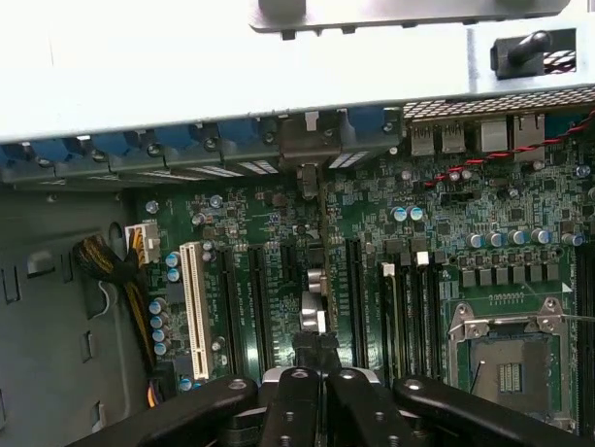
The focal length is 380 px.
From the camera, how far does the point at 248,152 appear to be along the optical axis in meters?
0.132

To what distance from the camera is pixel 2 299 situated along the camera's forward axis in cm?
14.1

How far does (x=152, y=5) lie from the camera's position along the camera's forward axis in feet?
0.830

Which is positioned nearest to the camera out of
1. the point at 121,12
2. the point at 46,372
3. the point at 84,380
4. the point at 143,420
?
the point at 143,420

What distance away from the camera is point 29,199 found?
0.523ft

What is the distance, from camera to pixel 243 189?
0.795ft

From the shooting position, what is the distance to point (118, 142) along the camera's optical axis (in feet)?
0.403

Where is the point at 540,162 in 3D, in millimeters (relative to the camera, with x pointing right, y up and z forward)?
(143, 36, 226)

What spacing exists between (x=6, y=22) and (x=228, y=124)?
245 millimetres

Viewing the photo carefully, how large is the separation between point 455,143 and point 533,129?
39 mm

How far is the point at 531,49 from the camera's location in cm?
8.4

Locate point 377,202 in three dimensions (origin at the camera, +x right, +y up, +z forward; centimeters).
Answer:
(5.0, 1.3, 24.0)

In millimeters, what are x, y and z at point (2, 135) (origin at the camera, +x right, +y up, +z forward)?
(-73, 22, 93)

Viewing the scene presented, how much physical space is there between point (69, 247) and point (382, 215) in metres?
0.175

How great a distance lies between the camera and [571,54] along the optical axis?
0.090 metres

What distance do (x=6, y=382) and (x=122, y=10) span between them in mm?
232

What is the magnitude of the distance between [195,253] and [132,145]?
0.117m

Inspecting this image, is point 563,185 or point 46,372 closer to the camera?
point 46,372

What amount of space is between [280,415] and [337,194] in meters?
0.171

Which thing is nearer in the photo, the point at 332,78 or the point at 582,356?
the point at 332,78

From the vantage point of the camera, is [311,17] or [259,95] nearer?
[259,95]

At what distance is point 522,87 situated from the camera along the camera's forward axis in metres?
0.091

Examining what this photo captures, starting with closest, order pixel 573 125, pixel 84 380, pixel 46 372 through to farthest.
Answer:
1. pixel 46 372
2. pixel 84 380
3. pixel 573 125
